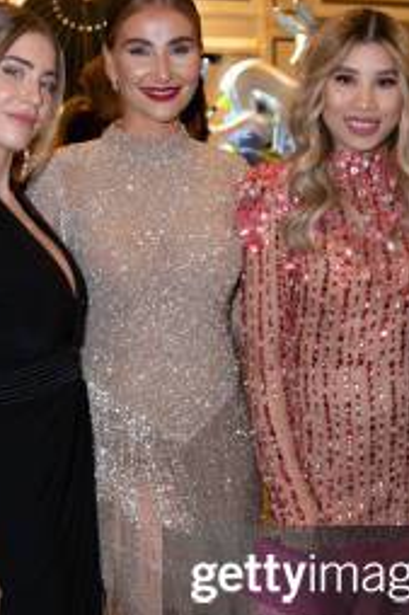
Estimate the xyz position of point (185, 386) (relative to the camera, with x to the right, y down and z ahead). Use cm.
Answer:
(-3, 13, 179)

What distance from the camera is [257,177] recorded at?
1.84 m

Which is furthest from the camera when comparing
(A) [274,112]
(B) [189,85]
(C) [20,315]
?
(A) [274,112]

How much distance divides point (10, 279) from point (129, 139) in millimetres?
420

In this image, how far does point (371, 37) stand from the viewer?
5.82 ft

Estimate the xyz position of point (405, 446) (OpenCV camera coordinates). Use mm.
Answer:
(349, 242, 1837)

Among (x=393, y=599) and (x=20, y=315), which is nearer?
(x=20, y=315)

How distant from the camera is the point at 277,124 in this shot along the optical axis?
15.9 feet

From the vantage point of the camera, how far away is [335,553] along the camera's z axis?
6.01 ft

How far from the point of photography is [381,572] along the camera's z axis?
185 cm

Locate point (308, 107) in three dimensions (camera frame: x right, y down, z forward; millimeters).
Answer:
(177, -336, 1828)

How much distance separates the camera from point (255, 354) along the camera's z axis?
179 cm

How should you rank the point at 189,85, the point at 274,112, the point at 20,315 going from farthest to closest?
the point at 274,112, the point at 189,85, the point at 20,315

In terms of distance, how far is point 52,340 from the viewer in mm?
1601

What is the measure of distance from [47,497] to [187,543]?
0.30m

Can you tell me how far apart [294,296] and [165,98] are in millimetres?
392

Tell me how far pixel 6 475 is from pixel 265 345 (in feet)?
1.56

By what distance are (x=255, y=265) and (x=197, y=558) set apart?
51 centimetres

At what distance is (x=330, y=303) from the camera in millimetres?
1779

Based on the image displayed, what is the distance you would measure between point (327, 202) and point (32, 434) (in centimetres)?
61

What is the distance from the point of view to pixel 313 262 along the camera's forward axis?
1.77 metres

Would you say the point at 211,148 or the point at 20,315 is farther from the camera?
the point at 211,148

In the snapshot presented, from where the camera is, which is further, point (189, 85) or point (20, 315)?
point (189, 85)
